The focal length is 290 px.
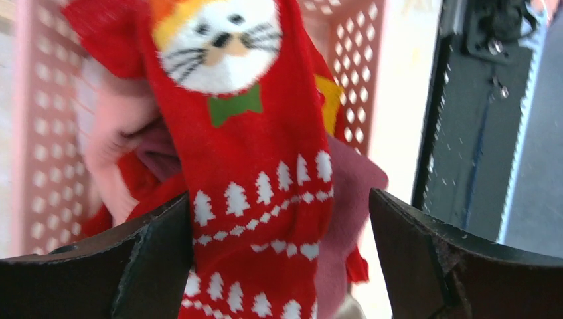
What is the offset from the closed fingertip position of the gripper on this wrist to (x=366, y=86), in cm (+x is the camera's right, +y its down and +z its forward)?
(5.8, -7.2, 5.8)

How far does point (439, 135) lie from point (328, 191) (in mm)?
245

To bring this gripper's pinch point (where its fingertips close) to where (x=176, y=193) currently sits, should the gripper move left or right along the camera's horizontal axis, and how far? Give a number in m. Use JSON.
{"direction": "left", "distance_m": 0.053}

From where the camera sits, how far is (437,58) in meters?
0.312

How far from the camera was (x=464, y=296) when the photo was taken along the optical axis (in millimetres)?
70

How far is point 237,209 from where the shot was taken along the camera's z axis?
0.387 feet

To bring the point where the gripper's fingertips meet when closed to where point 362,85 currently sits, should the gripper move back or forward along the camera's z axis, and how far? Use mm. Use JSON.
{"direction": "forward", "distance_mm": 61}

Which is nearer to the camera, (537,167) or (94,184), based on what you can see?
(94,184)

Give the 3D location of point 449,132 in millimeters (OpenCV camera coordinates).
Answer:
(180, -30, 315)

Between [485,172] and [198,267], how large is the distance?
13.53 inches

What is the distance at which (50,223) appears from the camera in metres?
0.175

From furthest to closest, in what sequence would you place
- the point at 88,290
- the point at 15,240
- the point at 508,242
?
the point at 508,242
the point at 15,240
the point at 88,290

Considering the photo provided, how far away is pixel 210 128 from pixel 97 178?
11.4 centimetres

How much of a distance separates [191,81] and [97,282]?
0.081 metres

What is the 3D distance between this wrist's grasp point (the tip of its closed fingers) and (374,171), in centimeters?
5.8

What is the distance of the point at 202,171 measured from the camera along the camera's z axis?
4.59 inches

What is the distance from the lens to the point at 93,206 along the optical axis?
21.8cm

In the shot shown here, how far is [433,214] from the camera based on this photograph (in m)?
0.322

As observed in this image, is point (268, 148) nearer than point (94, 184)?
Yes

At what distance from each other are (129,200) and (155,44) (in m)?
0.101

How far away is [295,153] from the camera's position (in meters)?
0.126

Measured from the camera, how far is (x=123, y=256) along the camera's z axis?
76mm

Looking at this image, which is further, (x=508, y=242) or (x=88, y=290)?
(x=508, y=242)

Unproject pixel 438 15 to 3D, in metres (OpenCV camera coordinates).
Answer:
(0.162, -0.153, 0.302)

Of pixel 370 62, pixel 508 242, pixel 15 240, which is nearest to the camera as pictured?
pixel 15 240

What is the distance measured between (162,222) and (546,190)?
18.07 inches

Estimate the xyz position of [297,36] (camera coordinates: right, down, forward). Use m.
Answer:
(0.005, -0.053, 0.123)
